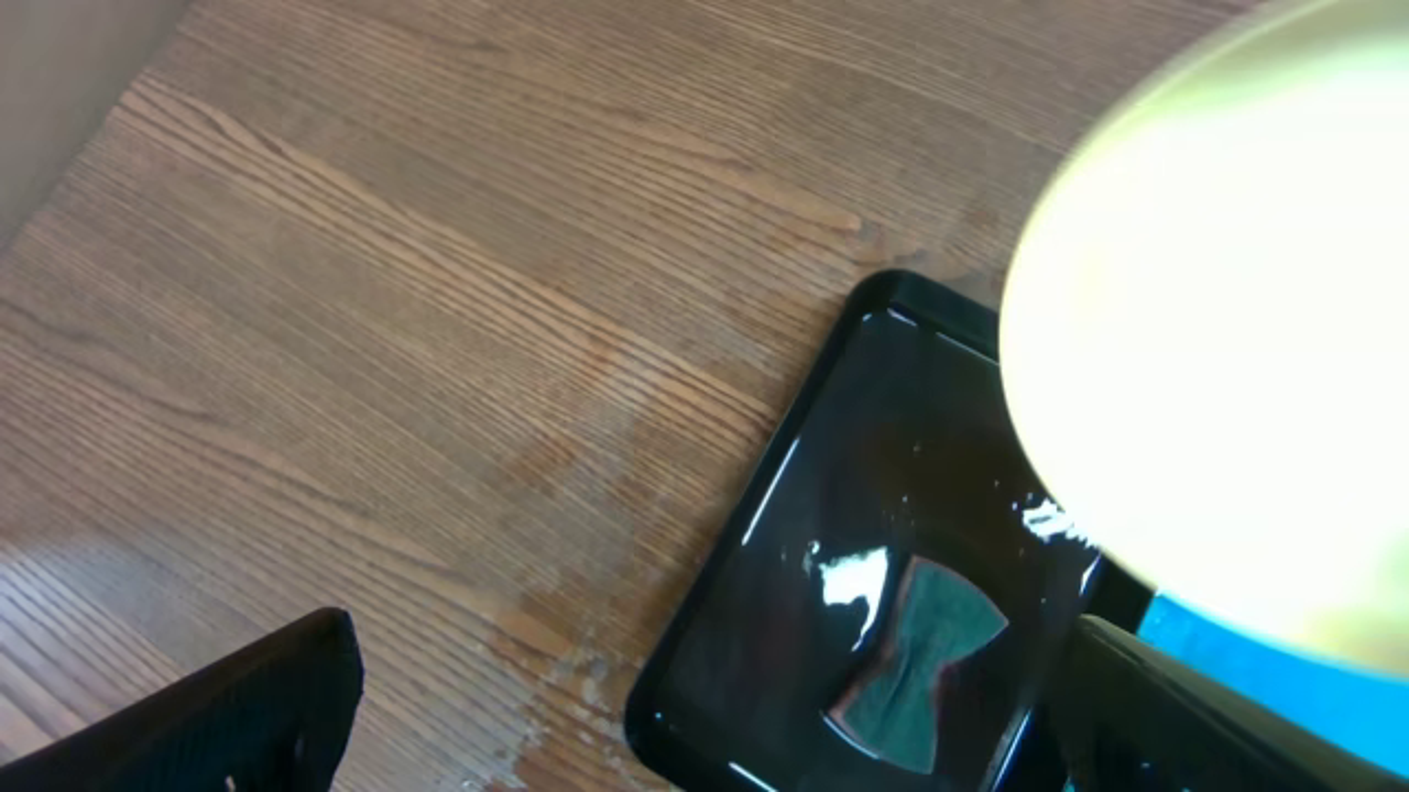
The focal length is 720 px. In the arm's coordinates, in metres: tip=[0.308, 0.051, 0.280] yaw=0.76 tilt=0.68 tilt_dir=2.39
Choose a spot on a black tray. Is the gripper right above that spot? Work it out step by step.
Black tray: at (749, 639)
Spot straight below the gripper: (732, 581)
Error right in the image: about 0.009 m
Error up in the image: about -0.029 m
Image right, in the arm's axes = (cos(yaw), sin(yaw)) = (cos(0.76), sin(0.76)) = (0.725, 0.689)
Image up, in the arm's axes = (-sin(yaw), cos(yaw)) = (-0.689, 0.725)
Move = error right * image right + error up * image up = 0.009 * (0.725, 0.689) + (-0.029) * (-0.689, 0.725) = (0.027, -0.015) m
Goal = tip + move = (0.308, 0.051) + (0.027, -0.015) = (0.335, 0.036) m
Length of the move = sqrt(0.027^2 + (-0.015)^2) = 0.031 m
Lined up (within 0.02 m)? 0.031 >= 0.02, so no
